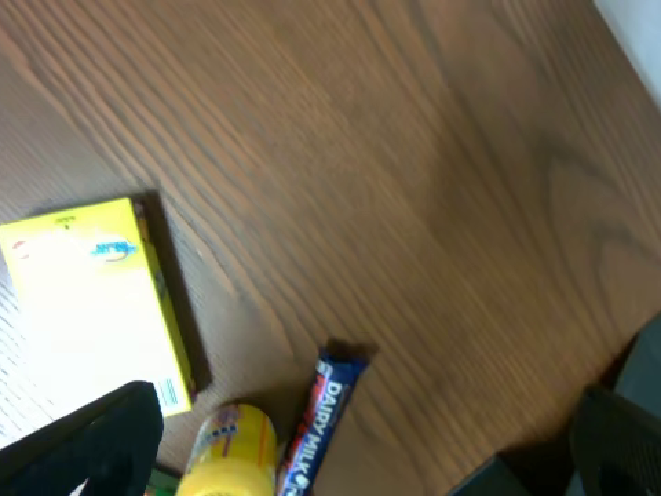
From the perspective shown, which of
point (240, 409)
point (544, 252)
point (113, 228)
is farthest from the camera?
point (544, 252)

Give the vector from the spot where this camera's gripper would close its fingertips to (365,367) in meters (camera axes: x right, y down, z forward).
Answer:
(0.021, 0.055, 0.239)

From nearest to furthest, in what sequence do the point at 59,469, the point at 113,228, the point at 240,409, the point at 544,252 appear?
the point at 59,469 → the point at 113,228 → the point at 240,409 → the point at 544,252

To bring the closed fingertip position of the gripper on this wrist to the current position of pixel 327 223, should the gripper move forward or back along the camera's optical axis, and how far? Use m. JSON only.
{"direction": "forward", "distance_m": 0.235}

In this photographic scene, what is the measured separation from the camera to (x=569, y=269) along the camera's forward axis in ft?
1.157

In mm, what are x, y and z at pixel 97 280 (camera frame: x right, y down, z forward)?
(-148, 21, 295)

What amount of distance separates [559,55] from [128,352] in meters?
0.378

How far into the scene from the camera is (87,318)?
0.298 metres

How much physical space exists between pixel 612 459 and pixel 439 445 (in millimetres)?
313

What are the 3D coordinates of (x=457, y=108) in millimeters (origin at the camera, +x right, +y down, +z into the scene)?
(96, -105, 328)

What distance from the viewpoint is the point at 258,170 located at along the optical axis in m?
0.321

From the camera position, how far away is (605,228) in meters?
0.351

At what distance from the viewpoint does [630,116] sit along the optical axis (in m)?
0.341

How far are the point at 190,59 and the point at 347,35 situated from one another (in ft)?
0.358

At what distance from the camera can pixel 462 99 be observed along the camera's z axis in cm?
32.8

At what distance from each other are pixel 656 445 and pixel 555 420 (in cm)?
35.6

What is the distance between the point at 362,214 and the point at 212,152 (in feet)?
0.375

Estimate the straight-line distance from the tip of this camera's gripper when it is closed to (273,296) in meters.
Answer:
0.243

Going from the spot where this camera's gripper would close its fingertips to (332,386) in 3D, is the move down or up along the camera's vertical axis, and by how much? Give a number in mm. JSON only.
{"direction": "down", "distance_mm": 67}

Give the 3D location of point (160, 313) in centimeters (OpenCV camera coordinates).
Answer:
(-11.1, 4.3, 30.3)

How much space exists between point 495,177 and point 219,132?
0.206 metres

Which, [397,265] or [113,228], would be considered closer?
[113,228]

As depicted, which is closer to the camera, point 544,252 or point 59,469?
point 59,469

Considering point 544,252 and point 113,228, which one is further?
point 544,252

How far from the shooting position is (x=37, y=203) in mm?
311

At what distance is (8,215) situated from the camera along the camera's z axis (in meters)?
0.311

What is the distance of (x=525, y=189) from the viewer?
341 mm
